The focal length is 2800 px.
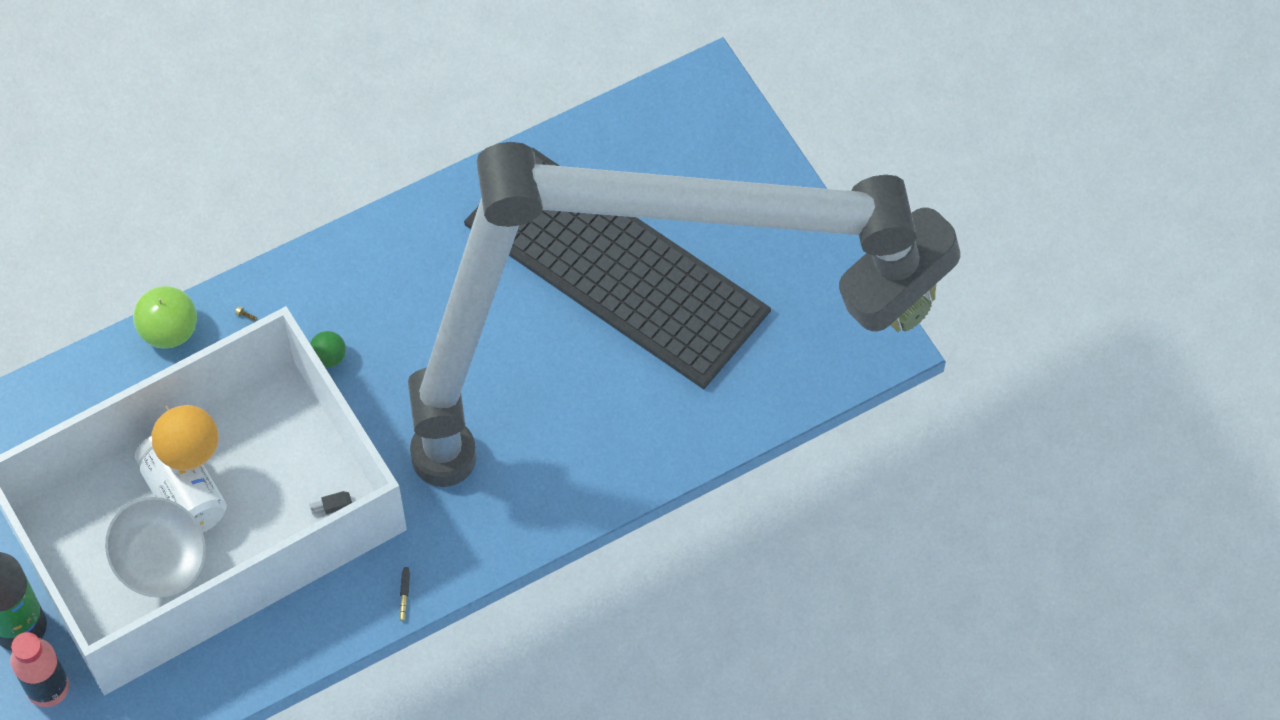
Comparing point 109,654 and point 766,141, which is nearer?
point 109,654

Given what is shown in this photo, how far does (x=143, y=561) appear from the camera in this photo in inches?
121.28

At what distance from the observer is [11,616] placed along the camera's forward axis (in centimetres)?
301.1

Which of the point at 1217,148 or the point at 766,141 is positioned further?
the point at 1217,148

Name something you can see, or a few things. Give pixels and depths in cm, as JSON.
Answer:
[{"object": "gear", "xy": [915, 314], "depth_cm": 304.3}, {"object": "bowl", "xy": [155, 547], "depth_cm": 309.1}]

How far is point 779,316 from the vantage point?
10.790 ft

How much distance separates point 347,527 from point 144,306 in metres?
0.381

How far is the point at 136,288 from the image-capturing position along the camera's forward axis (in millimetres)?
4186

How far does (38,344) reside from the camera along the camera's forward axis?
4143 millimetres

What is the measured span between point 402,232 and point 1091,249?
51.41 inches

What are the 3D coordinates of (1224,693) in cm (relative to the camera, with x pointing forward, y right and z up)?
(389.9, 81.3, -46.4)

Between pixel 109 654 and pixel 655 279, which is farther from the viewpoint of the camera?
pixel 655 279

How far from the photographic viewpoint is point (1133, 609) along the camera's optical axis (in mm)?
3956

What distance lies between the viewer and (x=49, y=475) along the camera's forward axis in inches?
124.07

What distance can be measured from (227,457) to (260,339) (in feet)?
0.474

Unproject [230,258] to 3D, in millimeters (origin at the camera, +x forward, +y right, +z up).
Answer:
(4210, -615, 152)

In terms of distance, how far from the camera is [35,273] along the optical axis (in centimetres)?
419.8

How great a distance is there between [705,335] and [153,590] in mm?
697
